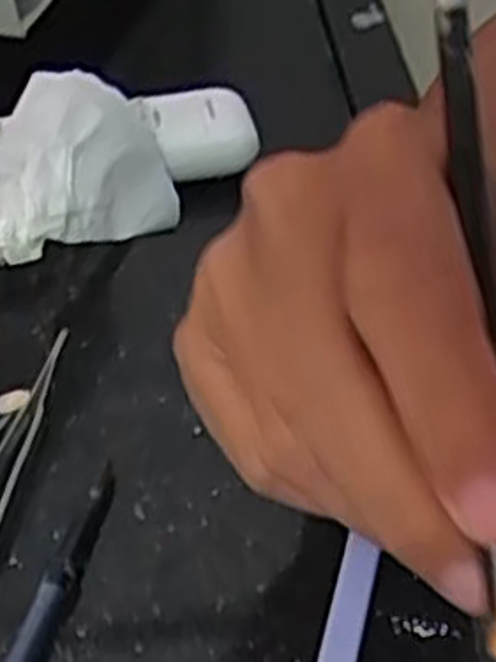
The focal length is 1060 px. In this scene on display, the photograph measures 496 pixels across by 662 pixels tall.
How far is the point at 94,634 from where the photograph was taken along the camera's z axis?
0.270 meters

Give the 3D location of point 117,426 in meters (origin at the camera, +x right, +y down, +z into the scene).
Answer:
(-0.040, 0.030, 0.327)

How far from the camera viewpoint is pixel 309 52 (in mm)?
907

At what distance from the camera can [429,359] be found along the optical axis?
0.166 metres

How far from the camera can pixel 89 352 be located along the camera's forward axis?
0.353 metres

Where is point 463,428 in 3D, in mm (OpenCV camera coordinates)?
(33, 15, 164)

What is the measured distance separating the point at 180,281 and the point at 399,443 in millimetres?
221

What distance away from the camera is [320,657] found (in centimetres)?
26.2

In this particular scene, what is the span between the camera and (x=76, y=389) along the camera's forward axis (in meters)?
0.336

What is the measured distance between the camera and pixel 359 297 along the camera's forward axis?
17.0cm

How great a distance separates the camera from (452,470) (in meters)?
0.164

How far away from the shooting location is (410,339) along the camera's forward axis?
16.6 cm

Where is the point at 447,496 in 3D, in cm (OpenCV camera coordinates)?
(3.1, 2.6, 16.7)
